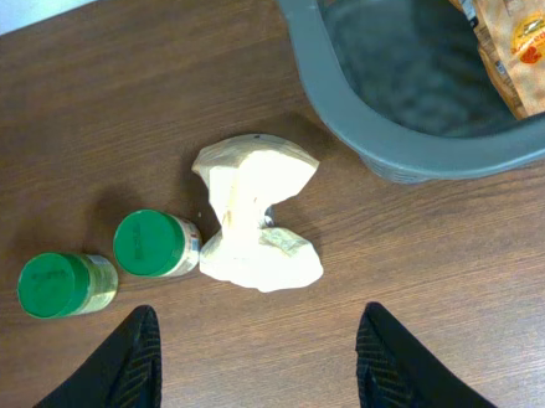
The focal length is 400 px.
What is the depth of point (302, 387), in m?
0.423
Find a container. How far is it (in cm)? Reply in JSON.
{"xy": [68, 282], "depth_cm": 39.9}
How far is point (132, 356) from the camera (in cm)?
6.7
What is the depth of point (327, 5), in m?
0.465
